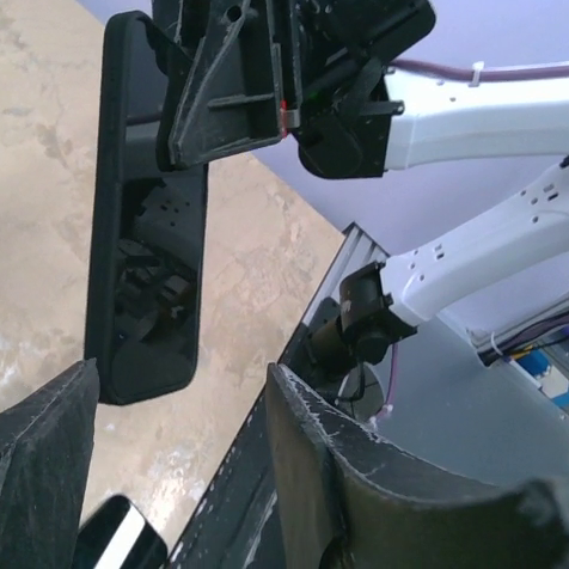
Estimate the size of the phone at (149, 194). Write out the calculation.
Physical size ≈ 14.7 cm
Endpoints: (138, 401), (159, 30)
Size in the image = sqrt((159 - 138)^2 + (401 - 30)^2) = 372 px
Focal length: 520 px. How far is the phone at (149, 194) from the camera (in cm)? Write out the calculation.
Distance = focal length * physical size / size in the image = 520 * 14.7 / 372 = 20.5 cm
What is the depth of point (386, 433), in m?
0.636
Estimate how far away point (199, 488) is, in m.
0.485
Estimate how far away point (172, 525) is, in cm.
45.3
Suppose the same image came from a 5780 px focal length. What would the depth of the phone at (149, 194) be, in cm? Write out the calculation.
Distance = focal length * physical size / size in the image = 5780 * 14.7 / 372 = 228.4 cm
